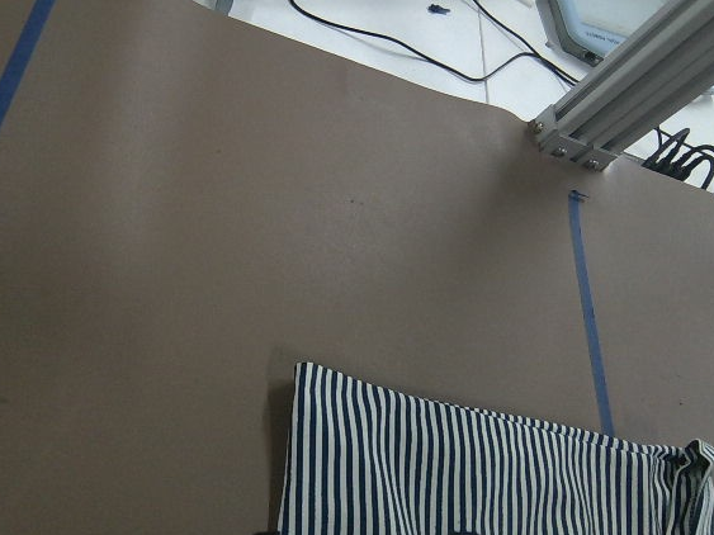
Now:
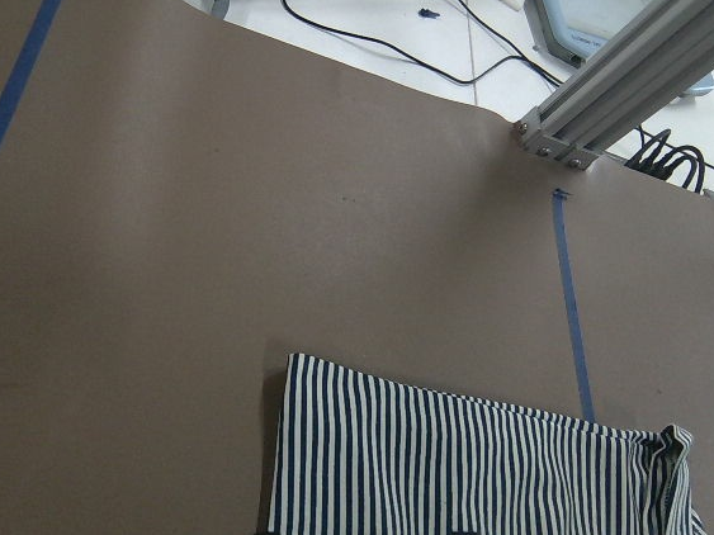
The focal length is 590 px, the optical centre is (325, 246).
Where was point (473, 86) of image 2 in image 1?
[485, 84]
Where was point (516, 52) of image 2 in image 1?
[529, 49]
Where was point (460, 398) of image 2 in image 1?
[474, 411]
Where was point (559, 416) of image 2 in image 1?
[577, 430]
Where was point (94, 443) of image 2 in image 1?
[88, 461]
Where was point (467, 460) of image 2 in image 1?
[481, 475]
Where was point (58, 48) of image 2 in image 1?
[54, 45]
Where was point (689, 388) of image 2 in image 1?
[711, 399]
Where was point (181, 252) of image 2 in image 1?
[182, 258]
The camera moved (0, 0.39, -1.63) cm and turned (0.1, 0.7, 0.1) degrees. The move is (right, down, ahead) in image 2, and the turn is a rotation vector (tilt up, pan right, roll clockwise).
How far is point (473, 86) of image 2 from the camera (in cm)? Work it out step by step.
In image 1: (485, 84)
Lens distortion: small
Corrected for the turn = (485, 84) rotated by (-0.1, -0.7, -0.1) degrees = (477, 85)
Shift in x = 477 - 473 = 4 px, too small to triangulate
Depth: about 68.4 cm
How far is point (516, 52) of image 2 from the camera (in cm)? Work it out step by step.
In image 1: (529, 49)
Lens distortion: small
Corrected for the turn = (529, 49) rotated by (-0.1, -0.7, -0.1) degrees = (521, 51)
Shift in x = 521 - 516 = 5 px, too small to triangulate
Depth: about 74.9 cm
